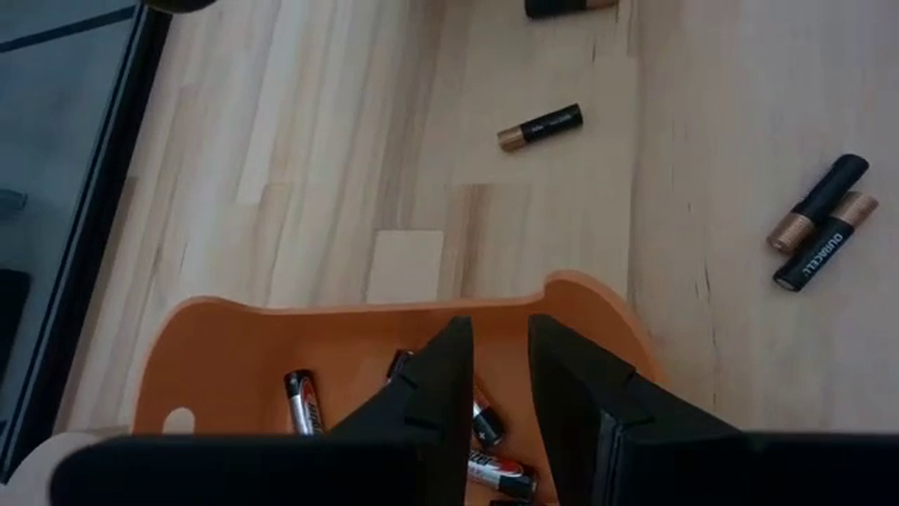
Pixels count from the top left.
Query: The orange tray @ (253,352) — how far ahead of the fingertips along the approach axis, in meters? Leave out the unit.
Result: 0.100
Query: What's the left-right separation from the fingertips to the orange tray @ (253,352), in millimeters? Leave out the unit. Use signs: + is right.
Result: -110
